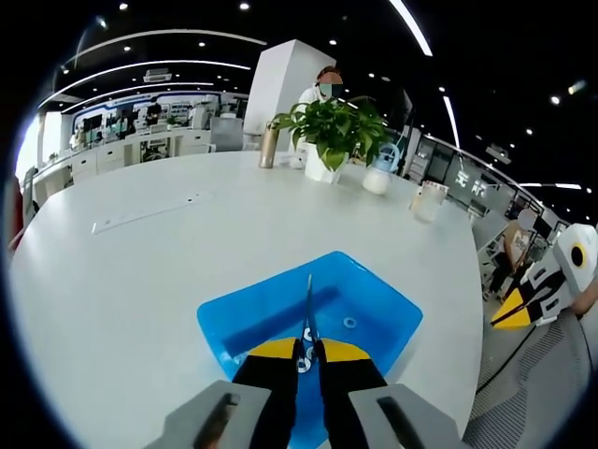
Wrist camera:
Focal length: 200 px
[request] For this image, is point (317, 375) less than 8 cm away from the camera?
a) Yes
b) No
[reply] b
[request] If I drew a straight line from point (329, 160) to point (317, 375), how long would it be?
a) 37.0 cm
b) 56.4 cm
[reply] b
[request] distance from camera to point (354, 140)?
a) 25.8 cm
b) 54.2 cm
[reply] b
